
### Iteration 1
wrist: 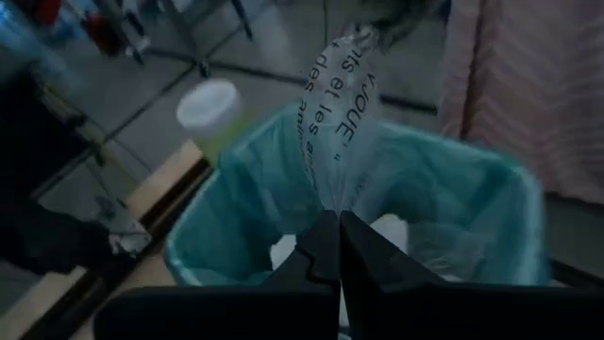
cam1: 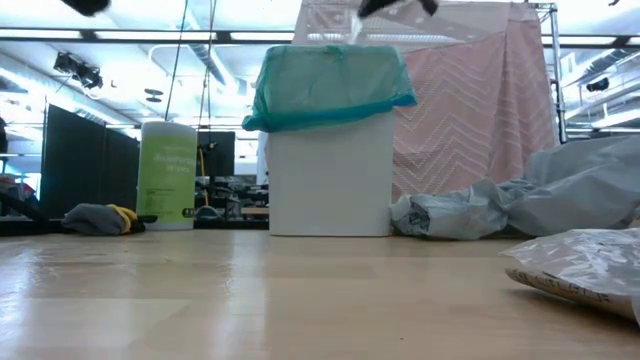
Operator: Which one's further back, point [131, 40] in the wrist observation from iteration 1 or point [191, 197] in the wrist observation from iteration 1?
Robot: point [131, 40] in the wrist observation from iteration 1
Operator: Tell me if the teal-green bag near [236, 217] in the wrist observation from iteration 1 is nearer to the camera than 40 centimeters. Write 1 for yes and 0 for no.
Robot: 1

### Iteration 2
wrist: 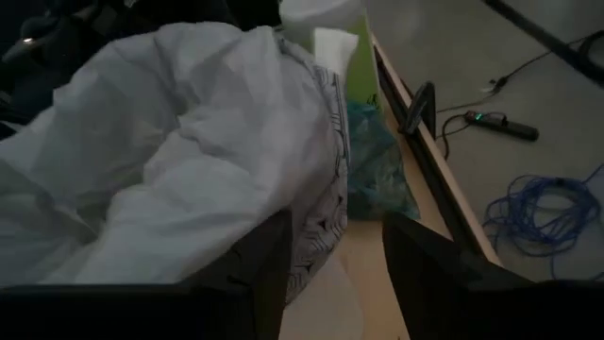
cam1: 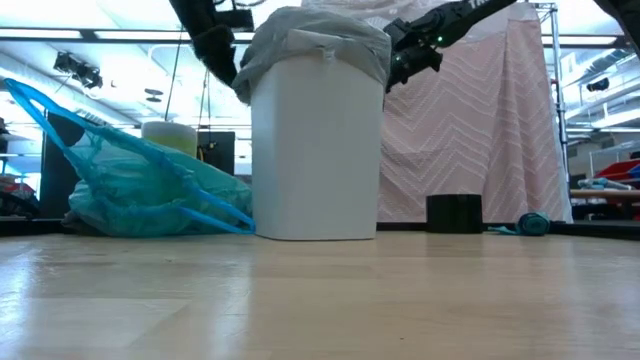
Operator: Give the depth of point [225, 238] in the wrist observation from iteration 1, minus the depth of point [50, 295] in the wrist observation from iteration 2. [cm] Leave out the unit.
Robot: 25.7
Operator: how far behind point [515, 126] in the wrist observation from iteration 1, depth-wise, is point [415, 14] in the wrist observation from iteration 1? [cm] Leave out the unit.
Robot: 127.2
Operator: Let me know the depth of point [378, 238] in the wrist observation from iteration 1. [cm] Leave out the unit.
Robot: 7.9
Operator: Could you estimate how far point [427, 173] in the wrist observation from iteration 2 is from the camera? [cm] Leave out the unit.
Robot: 41.0
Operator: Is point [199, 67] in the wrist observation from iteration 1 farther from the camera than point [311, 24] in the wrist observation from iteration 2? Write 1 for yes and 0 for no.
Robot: 1
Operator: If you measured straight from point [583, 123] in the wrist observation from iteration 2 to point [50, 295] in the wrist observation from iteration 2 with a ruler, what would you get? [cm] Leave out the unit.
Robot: 155.5
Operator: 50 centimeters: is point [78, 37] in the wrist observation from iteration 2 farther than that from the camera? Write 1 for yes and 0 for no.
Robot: 0
